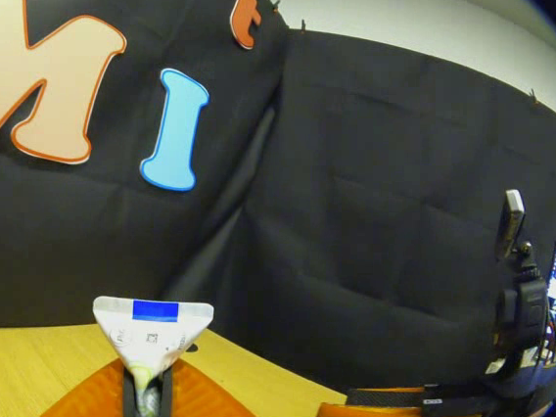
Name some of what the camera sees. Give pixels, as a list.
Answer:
- toothpaste (154,336)

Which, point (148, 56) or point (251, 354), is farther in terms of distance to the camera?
point (251, 354)

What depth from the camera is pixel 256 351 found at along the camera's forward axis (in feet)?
2.73

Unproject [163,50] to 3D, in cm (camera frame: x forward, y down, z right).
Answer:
(51.0, -35.3, -18.6)

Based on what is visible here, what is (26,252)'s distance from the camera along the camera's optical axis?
35.5cm

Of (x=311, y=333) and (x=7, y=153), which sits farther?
(x=311, y=333)

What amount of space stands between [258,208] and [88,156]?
0.51 m

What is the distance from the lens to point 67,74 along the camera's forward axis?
1.154 feet

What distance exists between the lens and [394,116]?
83.9cm

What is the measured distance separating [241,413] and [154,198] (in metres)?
0.56

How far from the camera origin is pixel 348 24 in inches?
39.99

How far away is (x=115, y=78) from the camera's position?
0.43 m

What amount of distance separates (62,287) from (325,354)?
698mm

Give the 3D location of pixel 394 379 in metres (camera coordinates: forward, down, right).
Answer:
(0.742, 0.516, 0.396)

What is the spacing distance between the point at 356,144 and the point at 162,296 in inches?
27.08

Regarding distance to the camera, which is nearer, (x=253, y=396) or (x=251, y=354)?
(x=253, y=396)

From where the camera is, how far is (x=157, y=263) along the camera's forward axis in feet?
2.05

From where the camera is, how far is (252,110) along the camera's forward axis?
804mm
